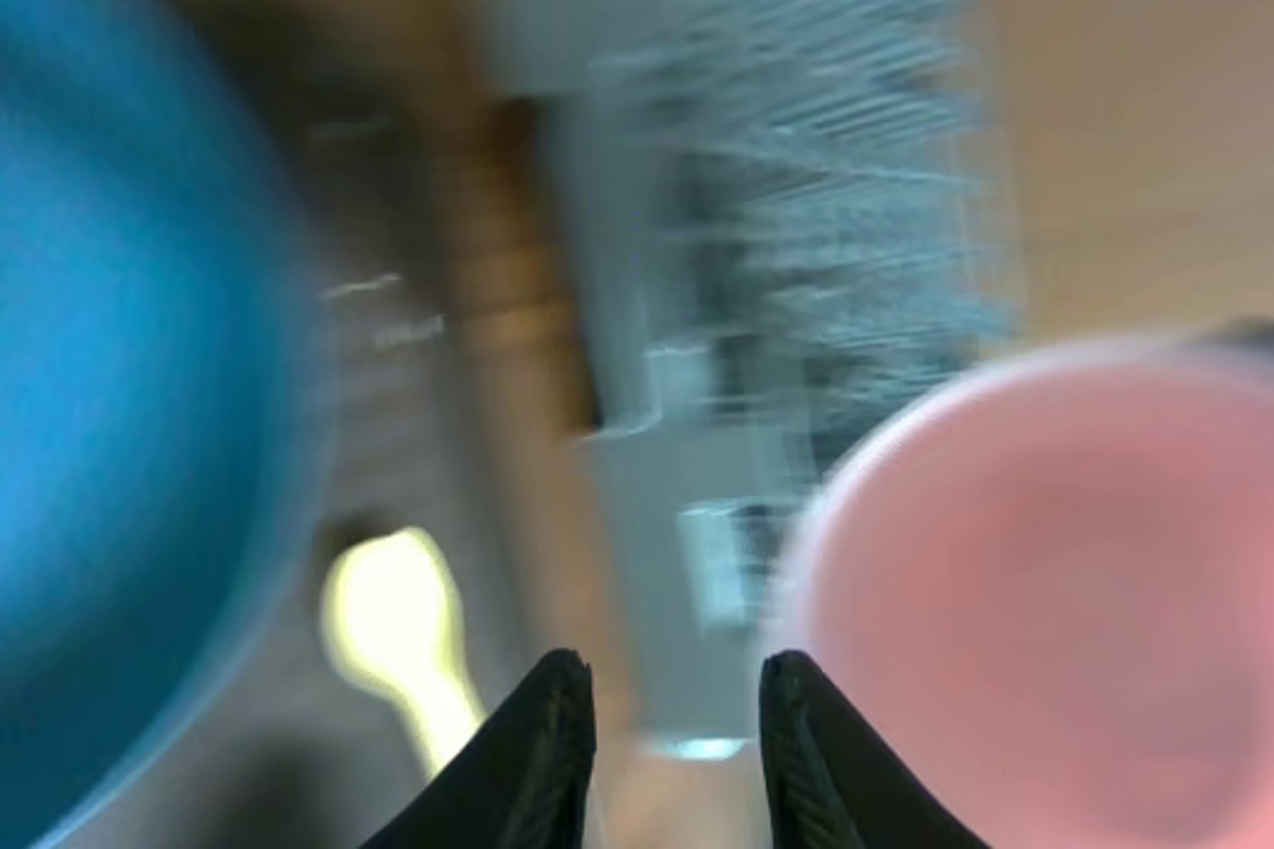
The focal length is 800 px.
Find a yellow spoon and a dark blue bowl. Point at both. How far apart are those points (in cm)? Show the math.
Yellow spoon: pixel (389, 595), depth ≈ 26.5 cm
Dark blue bowl: pixel (101, 467), depth ≈ 19.9 cm
Offset across the image ≈ 6.8 cm
Depth offset = 26.5 − 19.9 = 6.6 cm
Total distance = √(offset across the image² + depth offset²) = √(6.8² + 6.6²) = 9.5 cm
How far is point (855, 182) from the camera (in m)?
0.571
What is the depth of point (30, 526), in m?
0.189
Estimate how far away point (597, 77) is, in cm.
33.2
